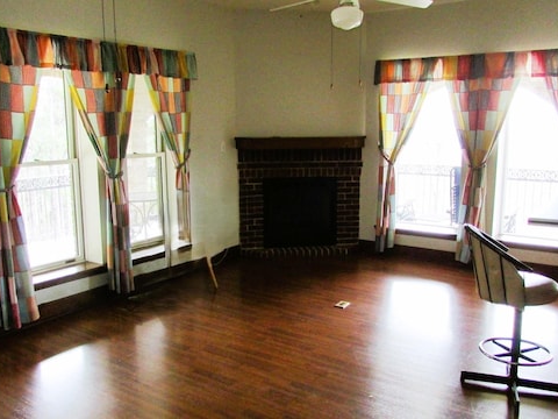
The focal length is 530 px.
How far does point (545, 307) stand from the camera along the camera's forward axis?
4497 millimetres

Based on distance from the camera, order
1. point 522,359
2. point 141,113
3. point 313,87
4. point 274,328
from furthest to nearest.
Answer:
point 313,87 > point 141,113 > point 274,328 > point 522,359

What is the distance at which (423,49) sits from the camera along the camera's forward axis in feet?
18.9

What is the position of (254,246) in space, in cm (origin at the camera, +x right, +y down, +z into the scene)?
(-30, 43, 632)

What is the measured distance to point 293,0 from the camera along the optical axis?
5.60 metres

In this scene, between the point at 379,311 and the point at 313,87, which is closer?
the point at 379,311

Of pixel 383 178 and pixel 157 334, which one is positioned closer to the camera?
pixel 157 334

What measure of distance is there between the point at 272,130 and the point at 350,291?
215cm

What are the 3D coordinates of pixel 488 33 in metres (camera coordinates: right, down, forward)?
(2.12, -1.78, 5.39)

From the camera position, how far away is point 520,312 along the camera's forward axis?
10.3ft

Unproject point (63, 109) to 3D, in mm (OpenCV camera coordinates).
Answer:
(-1813, -836, 4508)

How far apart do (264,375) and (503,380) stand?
144 centimetres

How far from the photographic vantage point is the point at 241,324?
13.8 ft

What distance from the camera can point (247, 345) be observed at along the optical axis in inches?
150

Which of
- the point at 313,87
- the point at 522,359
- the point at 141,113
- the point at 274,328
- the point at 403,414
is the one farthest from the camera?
the point at 313,87

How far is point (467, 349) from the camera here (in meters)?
3.70

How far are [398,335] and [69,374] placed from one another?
2.29 meters

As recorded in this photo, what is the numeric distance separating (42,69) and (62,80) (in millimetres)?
348

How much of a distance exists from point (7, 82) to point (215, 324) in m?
2.32

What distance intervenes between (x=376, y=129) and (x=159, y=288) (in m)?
3.01

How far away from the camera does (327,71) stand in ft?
20.0

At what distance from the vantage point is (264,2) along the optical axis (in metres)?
5.49

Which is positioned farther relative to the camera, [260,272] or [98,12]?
[260,272]
